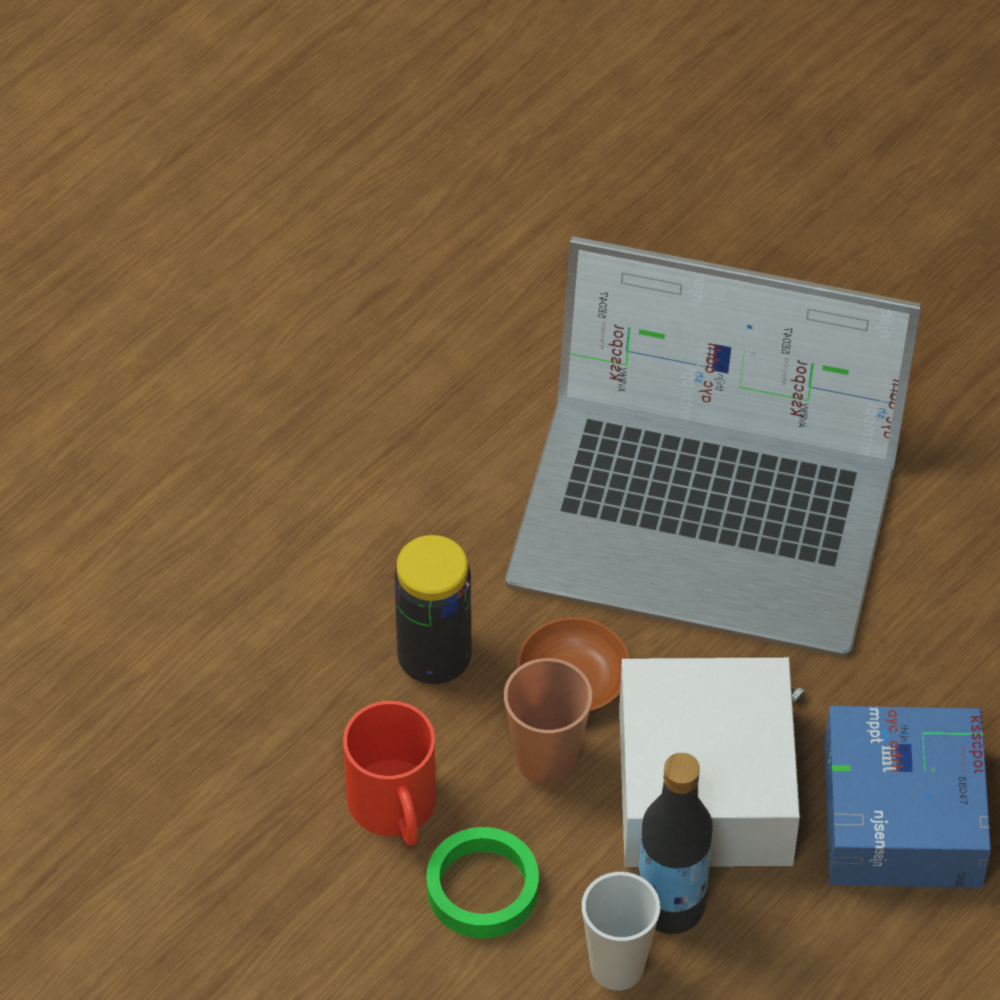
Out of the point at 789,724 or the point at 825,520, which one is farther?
the point at 825,520

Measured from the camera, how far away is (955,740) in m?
3.25

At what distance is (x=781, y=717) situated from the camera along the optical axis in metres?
3.25

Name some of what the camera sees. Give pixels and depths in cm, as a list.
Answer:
- cup [547, 718]: 331.5 cm
- bottle [677, 846]: 310.1 cm

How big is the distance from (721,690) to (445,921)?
31.9 centimetres

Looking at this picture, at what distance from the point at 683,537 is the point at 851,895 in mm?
400

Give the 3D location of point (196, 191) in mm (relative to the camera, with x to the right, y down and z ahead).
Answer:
(-306, -311, 3708)

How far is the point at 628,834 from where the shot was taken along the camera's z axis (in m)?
3.21

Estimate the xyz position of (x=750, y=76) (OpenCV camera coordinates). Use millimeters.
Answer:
(259, -437, 3798)

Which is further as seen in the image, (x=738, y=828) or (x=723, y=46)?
(x=723, y=46)

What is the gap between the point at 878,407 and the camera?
11.315 ft

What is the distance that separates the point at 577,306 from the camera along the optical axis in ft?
11.33

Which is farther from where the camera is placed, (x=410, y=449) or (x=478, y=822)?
(x=410, y=449)

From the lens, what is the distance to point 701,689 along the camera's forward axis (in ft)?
10.71

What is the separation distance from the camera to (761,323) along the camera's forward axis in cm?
341.4

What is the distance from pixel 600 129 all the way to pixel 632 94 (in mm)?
58

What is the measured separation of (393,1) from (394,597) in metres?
0.75

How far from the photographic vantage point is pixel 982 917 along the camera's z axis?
3.23 meters
